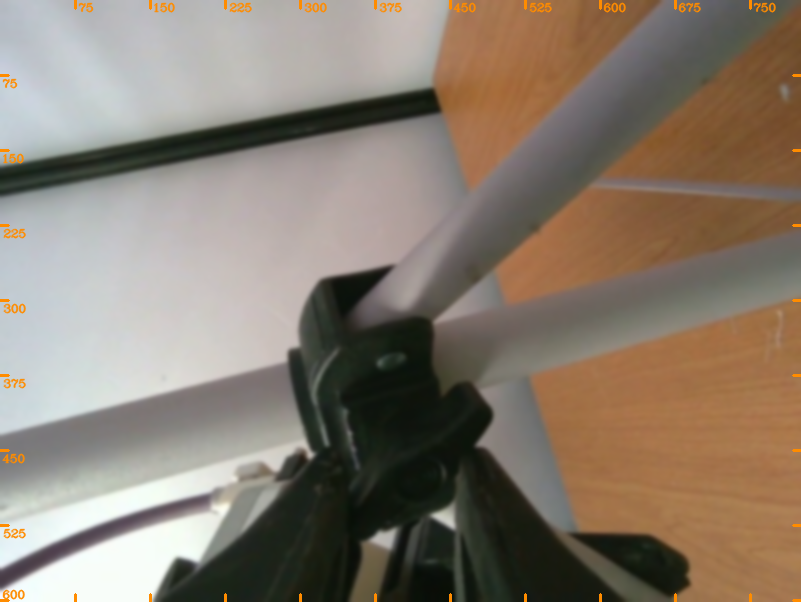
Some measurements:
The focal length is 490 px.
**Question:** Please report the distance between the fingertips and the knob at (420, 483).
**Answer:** 0.8 cm

